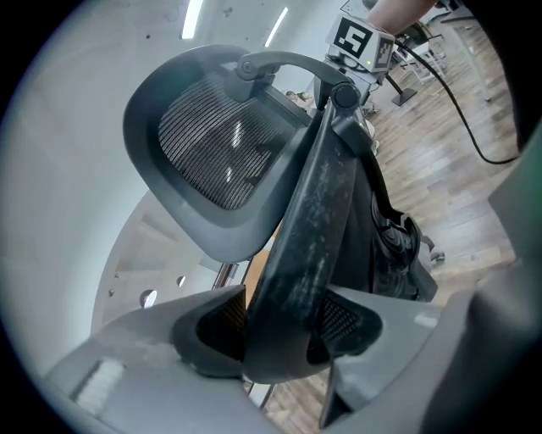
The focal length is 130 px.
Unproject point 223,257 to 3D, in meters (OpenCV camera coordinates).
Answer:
(-0.057, 0.046, 0.138)

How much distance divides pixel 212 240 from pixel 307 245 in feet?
0.347

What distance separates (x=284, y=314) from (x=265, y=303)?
1.8 cm

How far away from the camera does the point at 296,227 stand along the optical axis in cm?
9.7

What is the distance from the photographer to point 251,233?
0.136m

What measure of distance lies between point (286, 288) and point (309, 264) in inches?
1.01

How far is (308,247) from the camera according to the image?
96 millimetres

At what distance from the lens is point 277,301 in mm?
85

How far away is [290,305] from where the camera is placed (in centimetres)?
8.6

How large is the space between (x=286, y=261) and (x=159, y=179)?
183mm

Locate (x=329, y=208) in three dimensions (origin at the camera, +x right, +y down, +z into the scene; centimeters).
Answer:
(4.9, -0.8, 10.5)

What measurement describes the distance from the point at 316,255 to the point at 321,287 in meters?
0.027

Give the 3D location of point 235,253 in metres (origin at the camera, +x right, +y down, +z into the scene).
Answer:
(-0.043, 0.041, 0.137)

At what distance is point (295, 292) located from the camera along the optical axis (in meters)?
0.088

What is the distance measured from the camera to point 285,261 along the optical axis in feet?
0.301

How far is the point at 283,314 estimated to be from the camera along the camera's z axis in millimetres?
83

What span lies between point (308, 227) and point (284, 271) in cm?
3.9

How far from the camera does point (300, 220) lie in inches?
3.87
